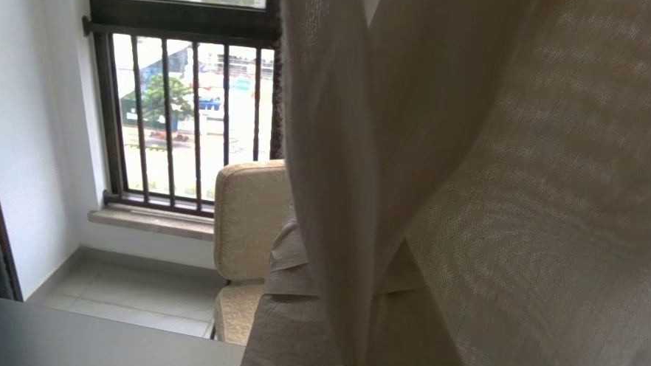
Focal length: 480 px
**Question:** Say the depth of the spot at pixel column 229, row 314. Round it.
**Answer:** 56 inches

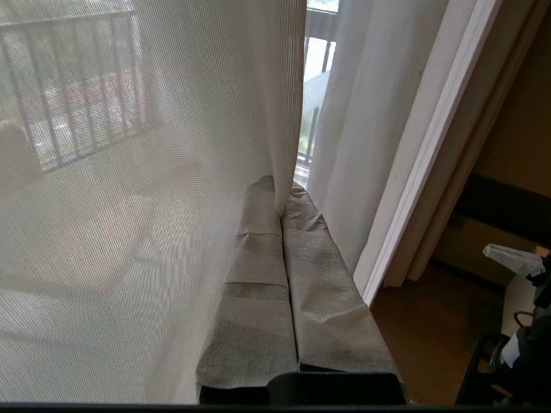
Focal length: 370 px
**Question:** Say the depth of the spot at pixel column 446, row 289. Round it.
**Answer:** 85 inches

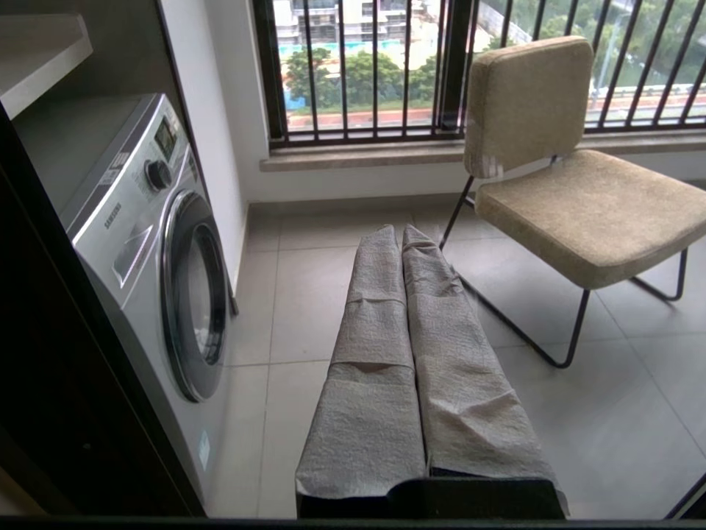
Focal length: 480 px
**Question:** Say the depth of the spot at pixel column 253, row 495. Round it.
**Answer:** 47 inches

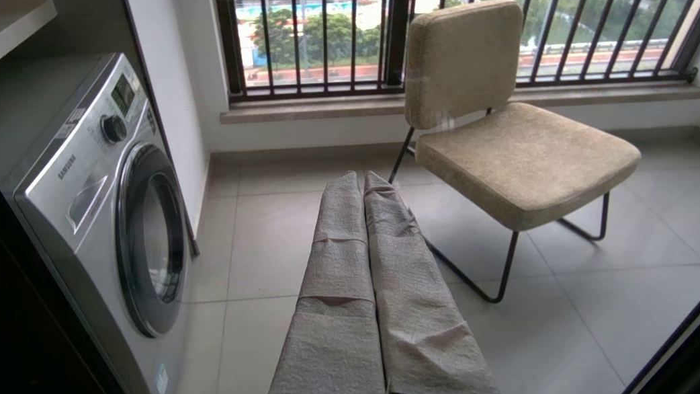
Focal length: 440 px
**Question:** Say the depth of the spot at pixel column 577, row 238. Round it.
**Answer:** 69 inches

